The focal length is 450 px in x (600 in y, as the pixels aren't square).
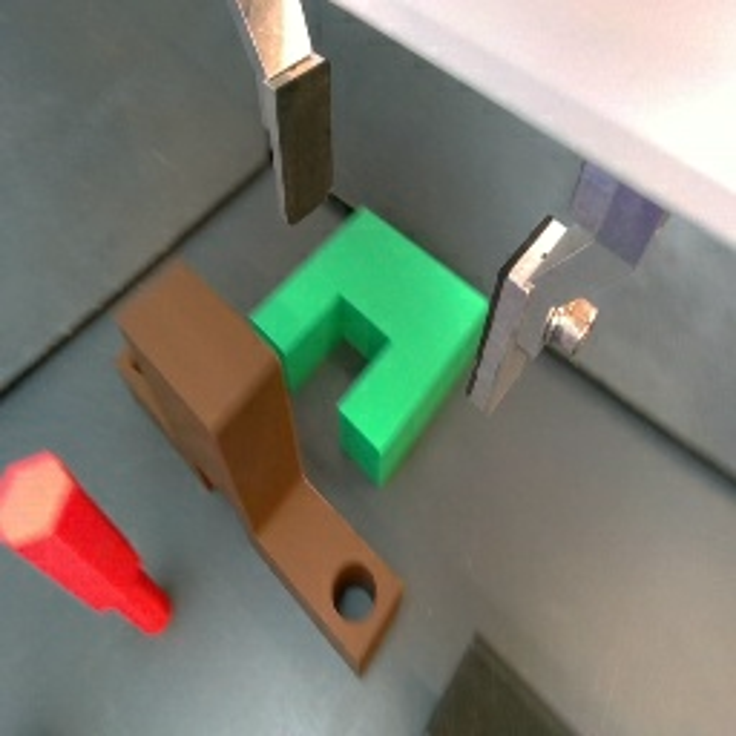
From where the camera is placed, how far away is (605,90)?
64 millimetres

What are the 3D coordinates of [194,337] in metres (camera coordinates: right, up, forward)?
(-0.060, 0.009, 0.163)

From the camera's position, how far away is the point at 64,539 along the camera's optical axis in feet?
0.45

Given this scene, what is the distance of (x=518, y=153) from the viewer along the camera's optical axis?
283 millimetres

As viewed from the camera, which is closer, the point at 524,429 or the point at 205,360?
the point at 205,360

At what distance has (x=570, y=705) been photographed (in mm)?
198

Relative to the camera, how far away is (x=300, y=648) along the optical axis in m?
0.21

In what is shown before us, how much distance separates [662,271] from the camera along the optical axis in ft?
0.82

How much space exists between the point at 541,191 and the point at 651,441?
0.13 meters

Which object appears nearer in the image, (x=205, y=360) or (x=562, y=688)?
(x=205, y=360)

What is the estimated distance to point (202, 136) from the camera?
1.102ft

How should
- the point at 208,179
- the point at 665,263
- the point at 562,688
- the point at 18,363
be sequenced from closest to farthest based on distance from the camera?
1. the point at 562,688
2. the point at 665,263
3. the point at 18,363
4. the point at 208,179

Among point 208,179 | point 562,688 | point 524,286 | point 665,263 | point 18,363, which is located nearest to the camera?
point 524,286

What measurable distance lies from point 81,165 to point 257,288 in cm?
12.7

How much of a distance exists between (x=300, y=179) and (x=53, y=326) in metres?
0.21

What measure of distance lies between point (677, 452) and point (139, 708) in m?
0.29

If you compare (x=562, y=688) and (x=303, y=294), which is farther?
(x=303, y=294)

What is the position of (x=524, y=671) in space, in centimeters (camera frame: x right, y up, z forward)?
(7.6, -10.3, 20.4)

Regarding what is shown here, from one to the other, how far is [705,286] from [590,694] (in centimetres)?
17.1

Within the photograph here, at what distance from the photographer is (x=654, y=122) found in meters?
0.06

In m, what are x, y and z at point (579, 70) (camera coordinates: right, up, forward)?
(0.032, 0.033, 0.065)

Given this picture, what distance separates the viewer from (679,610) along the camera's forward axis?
21.5cm

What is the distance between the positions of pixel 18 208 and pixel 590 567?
36.0 cm
